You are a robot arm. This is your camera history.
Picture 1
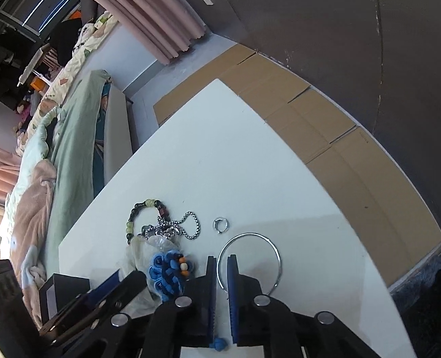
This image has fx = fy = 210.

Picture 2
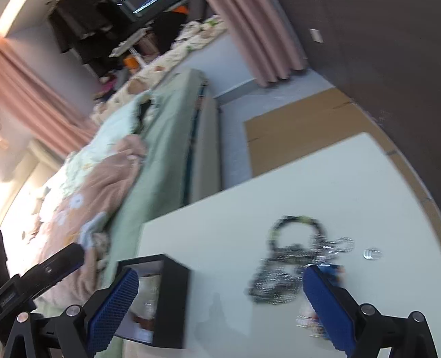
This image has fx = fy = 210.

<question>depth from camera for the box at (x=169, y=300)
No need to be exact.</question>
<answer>about 21 cm</answer>
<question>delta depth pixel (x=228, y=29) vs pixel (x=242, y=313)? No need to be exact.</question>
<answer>about 103 cm</answer>
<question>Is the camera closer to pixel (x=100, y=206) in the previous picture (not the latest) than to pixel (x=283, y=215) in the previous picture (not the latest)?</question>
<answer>no</answer>
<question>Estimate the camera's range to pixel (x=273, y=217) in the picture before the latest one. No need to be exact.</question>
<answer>about 14 cm</answer>
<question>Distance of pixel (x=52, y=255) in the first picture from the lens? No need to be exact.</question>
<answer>about 35 cm</answer>
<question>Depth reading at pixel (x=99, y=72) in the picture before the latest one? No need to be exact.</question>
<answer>about 119 cm</answer>
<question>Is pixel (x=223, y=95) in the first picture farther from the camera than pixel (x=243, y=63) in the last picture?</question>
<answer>no</answer>
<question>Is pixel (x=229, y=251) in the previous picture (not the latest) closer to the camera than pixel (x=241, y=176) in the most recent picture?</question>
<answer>yes</answer>
